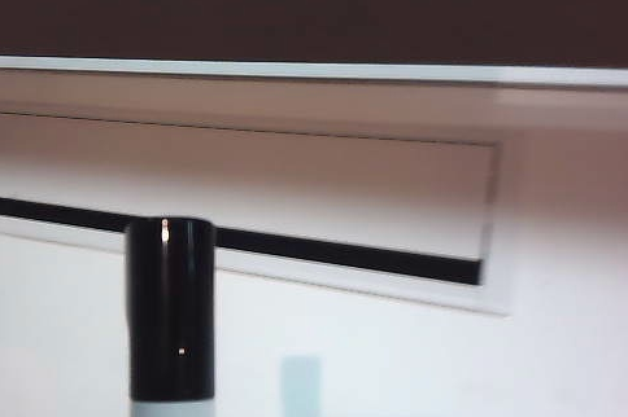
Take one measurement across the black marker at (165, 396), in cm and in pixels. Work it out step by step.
Physical size: about 1.4 cm
Opposite edges: (131, 396), (214, 396)
Size in pixels = 214 - 131 = 83 px
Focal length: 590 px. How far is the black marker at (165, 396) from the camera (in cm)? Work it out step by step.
Depth = focal length * physical size / size in pixels = 590 * 1.4 / 83 = 10.0 cm
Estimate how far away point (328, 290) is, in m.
0.292
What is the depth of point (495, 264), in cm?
27.8
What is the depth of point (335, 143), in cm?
34.9
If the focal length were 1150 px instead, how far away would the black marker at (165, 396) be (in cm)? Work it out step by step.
Depth = focal length * physical size / size in pixels = 1150 * 1.4 / 83 = 19.4 cm
